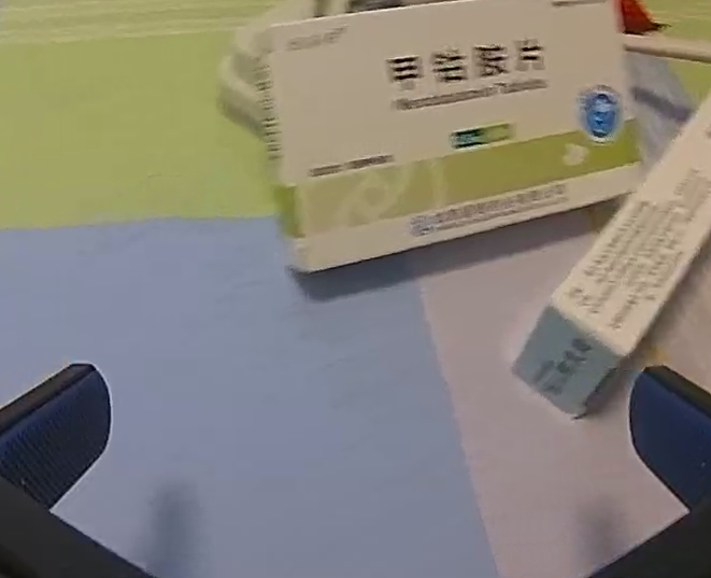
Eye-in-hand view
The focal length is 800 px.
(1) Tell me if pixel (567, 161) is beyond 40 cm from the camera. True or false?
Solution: False
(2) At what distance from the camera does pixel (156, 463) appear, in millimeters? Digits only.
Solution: 209
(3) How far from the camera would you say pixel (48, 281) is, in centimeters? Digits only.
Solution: 23.6
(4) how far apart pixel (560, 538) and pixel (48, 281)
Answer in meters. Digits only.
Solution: 0.167
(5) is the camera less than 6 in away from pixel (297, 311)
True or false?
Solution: False
